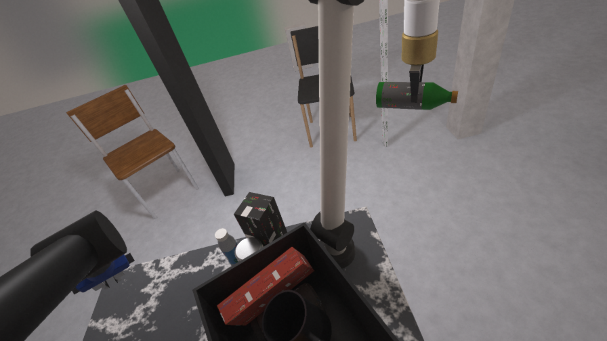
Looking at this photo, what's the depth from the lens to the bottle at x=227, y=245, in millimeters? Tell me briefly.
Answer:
Roughly 748 millimetres.
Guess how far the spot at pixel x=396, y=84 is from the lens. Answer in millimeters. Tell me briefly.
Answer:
Looks like 792 millimetres.
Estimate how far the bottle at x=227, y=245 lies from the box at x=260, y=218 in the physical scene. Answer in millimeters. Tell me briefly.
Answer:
Just about 149 millimetres.
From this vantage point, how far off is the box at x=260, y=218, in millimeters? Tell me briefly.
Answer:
Estimated at 664 millimetres.
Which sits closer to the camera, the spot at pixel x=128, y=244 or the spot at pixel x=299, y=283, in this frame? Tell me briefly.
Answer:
Going with the spot at pixel x=299, y=283.
